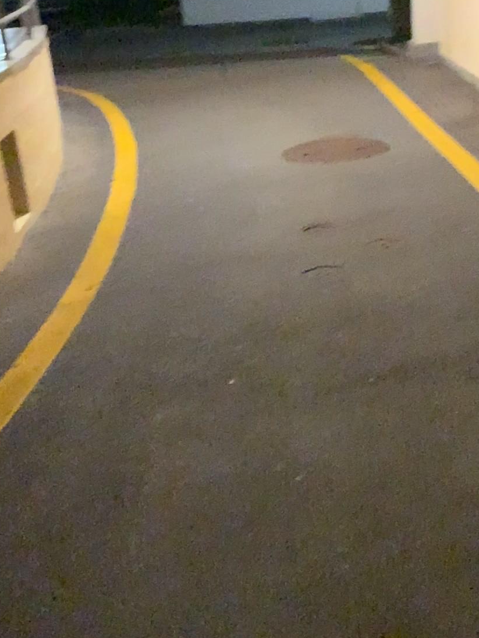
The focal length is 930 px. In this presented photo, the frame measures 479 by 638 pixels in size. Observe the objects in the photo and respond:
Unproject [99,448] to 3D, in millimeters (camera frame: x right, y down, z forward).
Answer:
(-430, 395, 2935)

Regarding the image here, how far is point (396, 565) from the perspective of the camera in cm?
225

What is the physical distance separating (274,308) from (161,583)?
170cm

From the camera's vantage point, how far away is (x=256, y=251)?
4478 mm

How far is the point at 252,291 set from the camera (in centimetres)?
403

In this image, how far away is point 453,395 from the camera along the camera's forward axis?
118 inches

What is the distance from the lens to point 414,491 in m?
2.52

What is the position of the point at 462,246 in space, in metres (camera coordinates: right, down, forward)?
(1.04, -0.33, 4.28)

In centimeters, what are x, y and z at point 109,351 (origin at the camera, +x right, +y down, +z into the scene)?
(-50, 12, 358)

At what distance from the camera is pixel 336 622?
6.91ft

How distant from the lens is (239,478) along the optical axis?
8.78ft

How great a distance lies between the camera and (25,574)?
2400 mm

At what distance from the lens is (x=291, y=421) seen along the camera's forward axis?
294 cm
